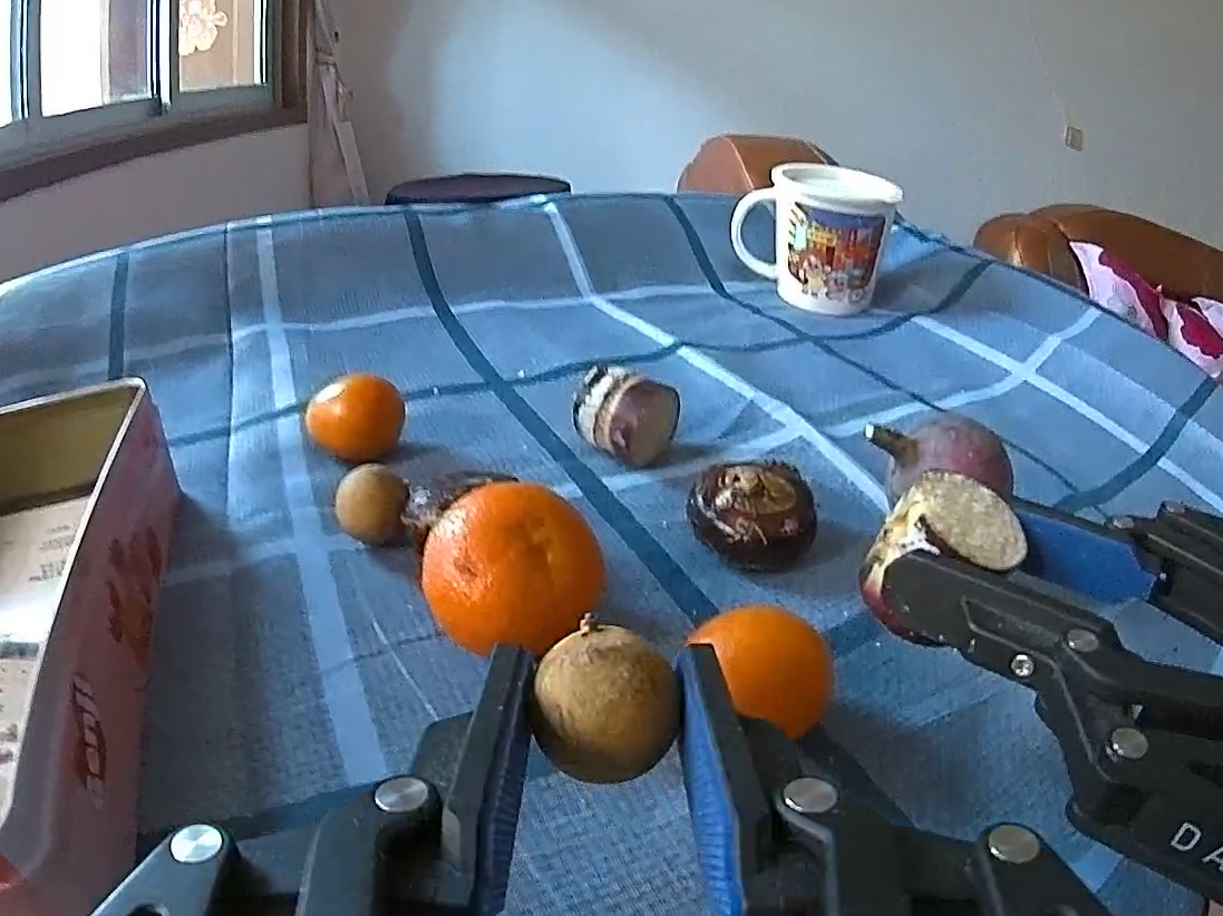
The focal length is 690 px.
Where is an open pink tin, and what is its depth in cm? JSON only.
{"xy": [67, 612], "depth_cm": 11.9}
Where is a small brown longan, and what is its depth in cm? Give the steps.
Position in the image: (604, 703)
Edge pixels: (548, 649), (659, 760)
Apparent span = sqrt((659 - 548)**2 + (760 - 649)**2) = 157 px
Actual span ~ 2.5 cm
Distance = focal length * actual span / apparent span = 690 * 2.5 / 157 = 11.0 cm
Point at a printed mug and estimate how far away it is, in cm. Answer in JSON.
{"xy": [831, 250], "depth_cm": 43.9}
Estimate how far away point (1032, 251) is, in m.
1.98
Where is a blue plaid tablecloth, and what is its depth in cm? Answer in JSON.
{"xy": [390, 344], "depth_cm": 36.3}
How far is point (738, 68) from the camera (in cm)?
212.3
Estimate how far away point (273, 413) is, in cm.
29.0
